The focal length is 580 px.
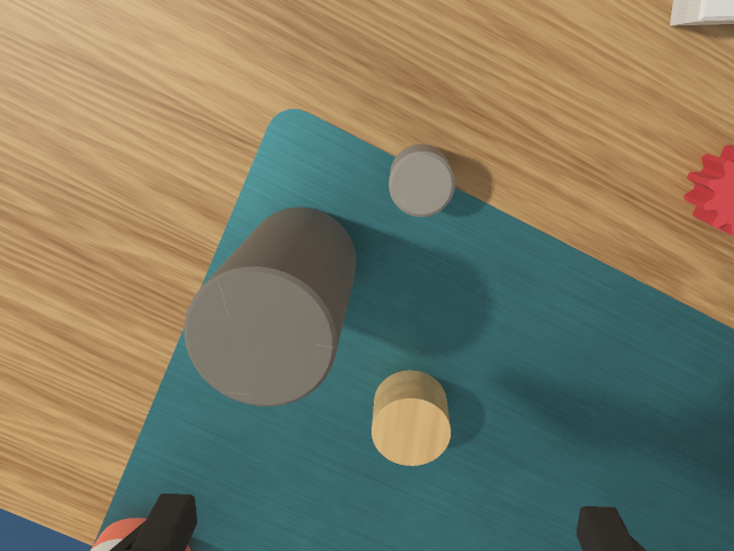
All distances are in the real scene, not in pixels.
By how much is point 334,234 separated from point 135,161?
0.10 meters

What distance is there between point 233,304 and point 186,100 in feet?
0.36

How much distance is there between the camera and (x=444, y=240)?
0.26m

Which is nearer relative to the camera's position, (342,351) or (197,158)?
(197,158)

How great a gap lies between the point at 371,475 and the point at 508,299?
0.386 ft

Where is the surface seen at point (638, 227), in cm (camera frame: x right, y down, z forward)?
(11.8, -2.1, 25.1)

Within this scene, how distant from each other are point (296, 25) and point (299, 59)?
0.01m

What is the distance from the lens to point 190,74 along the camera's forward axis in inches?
9.49

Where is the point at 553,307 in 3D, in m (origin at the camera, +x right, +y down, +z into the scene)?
(0.085, 0.014, 0.265)

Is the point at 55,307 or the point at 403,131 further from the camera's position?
the point at 55,307

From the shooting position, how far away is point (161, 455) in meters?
0.30

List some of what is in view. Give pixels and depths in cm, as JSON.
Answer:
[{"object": "gear", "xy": [726, 184], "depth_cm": 22.6}, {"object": "cylinder", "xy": [411, 418], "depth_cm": 26.0}]

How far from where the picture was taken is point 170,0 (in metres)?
0.23

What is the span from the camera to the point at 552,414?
11.16 inches

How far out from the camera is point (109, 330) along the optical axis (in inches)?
11.14

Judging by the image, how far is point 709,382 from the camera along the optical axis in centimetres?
27.3

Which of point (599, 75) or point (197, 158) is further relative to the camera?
point (197, 158)

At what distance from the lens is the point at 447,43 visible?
23.1 centimetres
